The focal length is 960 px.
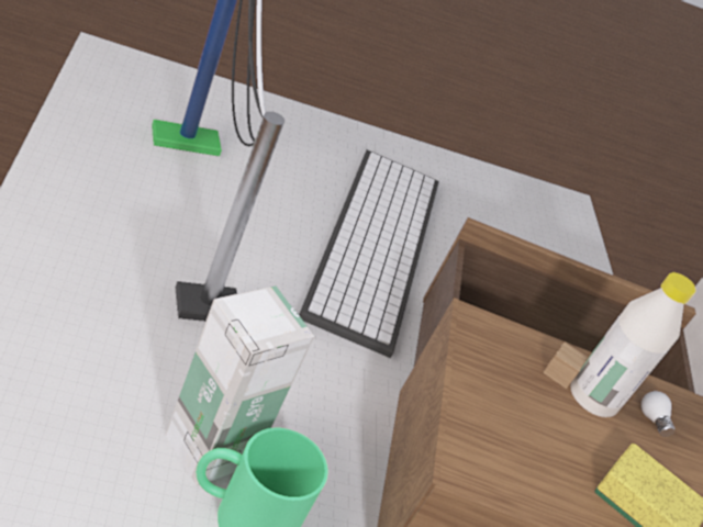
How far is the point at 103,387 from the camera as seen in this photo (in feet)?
3.381

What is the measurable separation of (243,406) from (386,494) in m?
0.218

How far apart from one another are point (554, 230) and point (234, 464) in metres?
0.802

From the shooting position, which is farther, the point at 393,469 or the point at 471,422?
the point at 393,469

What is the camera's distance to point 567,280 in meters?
1.255

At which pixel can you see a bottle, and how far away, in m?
[632,347], 0.961 m

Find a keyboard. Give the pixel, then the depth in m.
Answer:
[372,255], 1.346 m

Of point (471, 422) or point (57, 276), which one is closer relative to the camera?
point (471, 422)

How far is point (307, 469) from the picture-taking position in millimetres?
956

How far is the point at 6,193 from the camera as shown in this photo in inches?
47.21

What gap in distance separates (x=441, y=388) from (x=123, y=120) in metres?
0.688

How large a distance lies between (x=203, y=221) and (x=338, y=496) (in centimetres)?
44.6

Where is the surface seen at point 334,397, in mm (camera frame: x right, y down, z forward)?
(-20, 160, 1137)

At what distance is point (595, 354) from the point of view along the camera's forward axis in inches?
39.56

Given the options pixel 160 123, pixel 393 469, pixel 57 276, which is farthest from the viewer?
pixel 160 123

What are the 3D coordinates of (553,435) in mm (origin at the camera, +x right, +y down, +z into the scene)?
(205, 175, 972)

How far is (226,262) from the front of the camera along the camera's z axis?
111.5 cm

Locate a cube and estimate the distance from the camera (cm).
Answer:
(565,365), 102.2 cm

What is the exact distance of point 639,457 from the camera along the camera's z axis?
94.1 cm

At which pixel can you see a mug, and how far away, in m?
(277, 471), 0.981 m

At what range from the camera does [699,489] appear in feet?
3.246
